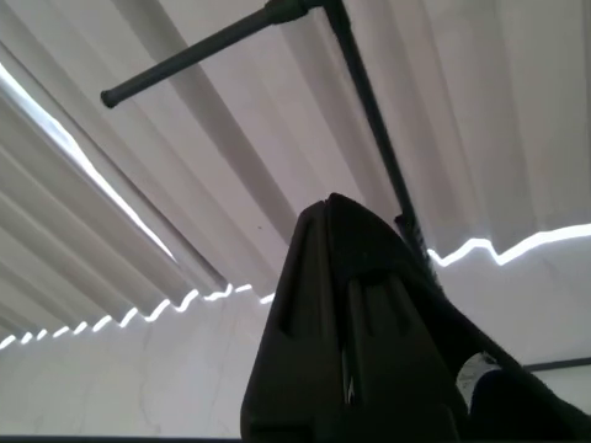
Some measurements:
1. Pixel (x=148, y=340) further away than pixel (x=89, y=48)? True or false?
true
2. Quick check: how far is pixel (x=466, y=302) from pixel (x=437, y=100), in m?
0.66m
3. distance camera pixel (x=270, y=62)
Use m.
1.02m
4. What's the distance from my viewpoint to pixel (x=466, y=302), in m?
1.32m
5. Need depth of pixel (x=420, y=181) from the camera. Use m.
1.26m
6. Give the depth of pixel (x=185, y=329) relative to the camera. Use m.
1.82m
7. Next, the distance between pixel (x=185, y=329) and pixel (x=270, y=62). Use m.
1.28m
